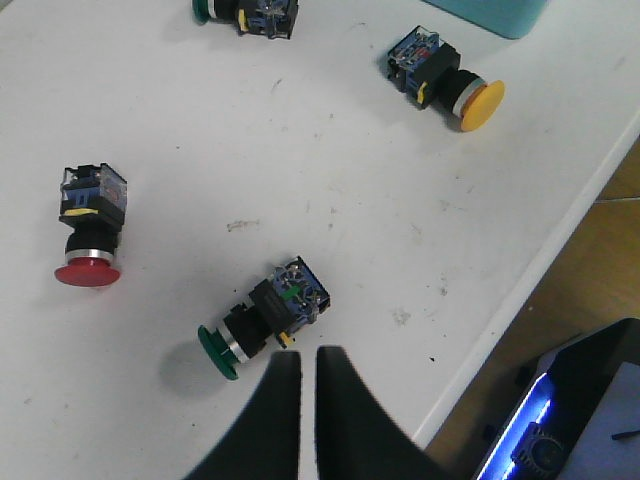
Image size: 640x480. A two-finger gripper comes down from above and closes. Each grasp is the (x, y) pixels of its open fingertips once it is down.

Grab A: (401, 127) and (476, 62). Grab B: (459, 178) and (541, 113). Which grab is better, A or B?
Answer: A

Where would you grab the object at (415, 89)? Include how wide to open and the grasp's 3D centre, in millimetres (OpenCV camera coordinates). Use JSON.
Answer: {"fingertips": [[407, 117], [465, 68]], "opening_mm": 58, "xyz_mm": [84, -90, 354]}

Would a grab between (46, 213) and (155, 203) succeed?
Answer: Yes

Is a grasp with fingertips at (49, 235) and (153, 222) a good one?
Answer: Yes

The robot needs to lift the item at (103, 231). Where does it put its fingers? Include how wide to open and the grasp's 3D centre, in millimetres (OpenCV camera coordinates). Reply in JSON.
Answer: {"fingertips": [[65, 232], [137, 224]], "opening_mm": 50, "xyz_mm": [-151, 7, 340]}

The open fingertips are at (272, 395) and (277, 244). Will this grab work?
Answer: Yes

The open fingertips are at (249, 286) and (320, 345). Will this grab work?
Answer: Yes

